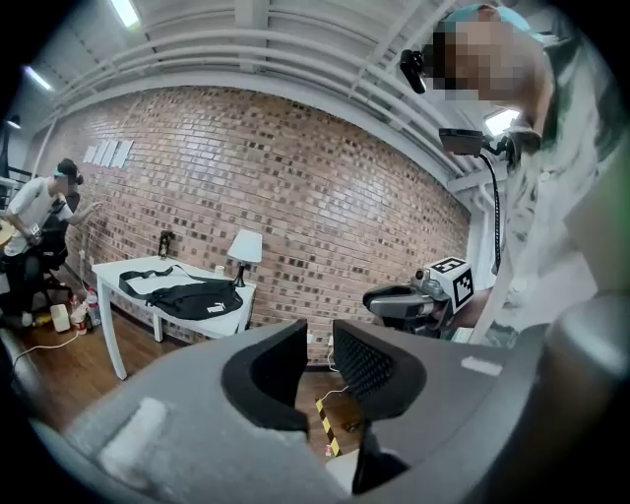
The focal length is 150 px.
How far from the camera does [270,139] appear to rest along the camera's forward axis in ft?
3.272

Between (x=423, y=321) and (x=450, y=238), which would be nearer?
(x=423, y=321)

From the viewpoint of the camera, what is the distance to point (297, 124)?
1.040 metres

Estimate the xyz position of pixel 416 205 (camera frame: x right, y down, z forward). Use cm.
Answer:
(107.3, -47.7, 138.3)

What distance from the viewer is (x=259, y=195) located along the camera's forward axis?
3.311ft

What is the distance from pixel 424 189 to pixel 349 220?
3.529 feet

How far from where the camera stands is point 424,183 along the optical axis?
140.1cm

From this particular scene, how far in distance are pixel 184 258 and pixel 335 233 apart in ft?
3.868

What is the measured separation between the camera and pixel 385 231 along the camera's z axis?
4.239 ft

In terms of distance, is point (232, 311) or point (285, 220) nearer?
point (232, 311)

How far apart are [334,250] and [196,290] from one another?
0.938 m

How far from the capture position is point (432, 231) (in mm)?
1469

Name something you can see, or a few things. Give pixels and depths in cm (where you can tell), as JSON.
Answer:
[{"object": "bag", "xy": [193, 297], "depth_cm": 47.5}, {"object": "table", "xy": [109, 271]}]

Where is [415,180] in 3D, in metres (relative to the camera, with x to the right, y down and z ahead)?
(1.084, -0.757, 1.364)

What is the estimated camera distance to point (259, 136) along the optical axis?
0.974 metres

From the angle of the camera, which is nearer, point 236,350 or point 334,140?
point 236,350

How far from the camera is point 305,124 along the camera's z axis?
3.464ft

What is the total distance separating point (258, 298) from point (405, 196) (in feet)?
5.394
